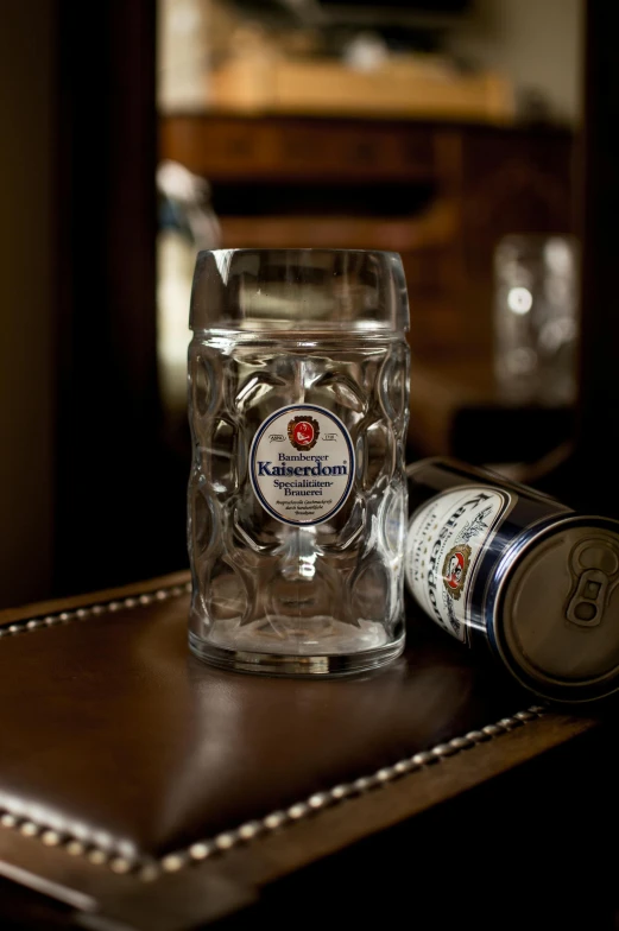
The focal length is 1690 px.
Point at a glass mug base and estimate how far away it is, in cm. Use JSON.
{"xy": [296, 660], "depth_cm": 77.1}
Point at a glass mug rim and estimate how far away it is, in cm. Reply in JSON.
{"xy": [298, 291], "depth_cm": 77.3}
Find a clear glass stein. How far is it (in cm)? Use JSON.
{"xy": [298, 460], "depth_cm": 75.2}
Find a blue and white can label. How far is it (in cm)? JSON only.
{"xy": [452, 550], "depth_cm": 78.8}
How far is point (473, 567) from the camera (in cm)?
76.4
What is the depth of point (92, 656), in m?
0.799
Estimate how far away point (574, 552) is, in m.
0.747
